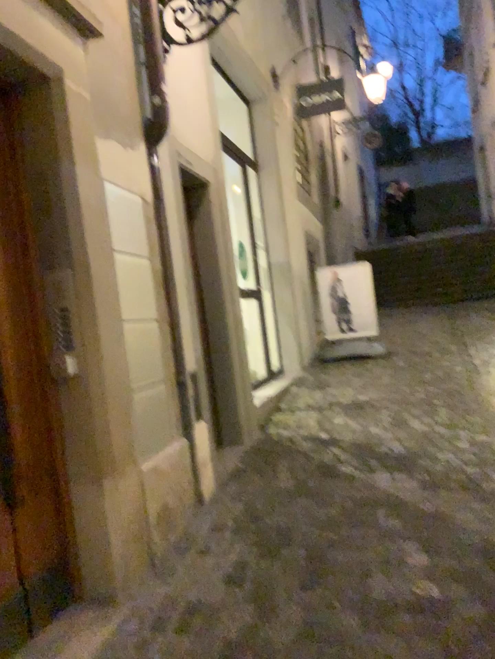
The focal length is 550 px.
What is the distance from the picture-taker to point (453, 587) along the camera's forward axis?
6.80ft

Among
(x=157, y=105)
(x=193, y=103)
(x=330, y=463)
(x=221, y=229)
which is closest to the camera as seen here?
(x=157, y=105)

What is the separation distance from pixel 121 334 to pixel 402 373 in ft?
10.7

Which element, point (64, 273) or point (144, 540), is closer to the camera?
point (64, 273)

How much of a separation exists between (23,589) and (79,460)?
0.49 metres

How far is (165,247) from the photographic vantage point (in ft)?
9.75

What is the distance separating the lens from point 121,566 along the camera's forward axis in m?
2.19

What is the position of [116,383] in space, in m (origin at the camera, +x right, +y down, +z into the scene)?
(-0.54, 0.25, 2.27)

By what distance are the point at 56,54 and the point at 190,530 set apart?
2175 millimetres

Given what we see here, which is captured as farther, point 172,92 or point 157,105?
point 172,92

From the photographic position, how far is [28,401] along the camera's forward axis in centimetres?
214

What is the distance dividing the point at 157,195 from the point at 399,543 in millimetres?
2083

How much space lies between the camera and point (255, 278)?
4.87m

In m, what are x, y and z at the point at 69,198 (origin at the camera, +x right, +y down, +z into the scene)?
(-0.71, -0.50, 2.19)

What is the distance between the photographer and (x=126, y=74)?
2861 millimetres

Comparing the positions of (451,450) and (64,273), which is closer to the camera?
(64,273)

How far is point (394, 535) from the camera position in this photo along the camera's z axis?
8.16ft

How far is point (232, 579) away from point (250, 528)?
425 millimetres

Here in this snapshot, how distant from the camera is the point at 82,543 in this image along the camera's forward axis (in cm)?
223

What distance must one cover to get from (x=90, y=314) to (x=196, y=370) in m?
1.03

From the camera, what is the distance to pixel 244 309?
14.9 feet

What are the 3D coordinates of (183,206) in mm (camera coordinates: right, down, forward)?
(-450, -829, 3904)

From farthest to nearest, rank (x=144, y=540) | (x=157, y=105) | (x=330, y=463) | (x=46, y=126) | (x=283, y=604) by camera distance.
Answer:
(x=330, y=463)
(x=157, y=105)
(x=144, y=540)
(x=46, y=126)
(x=283, y=604)
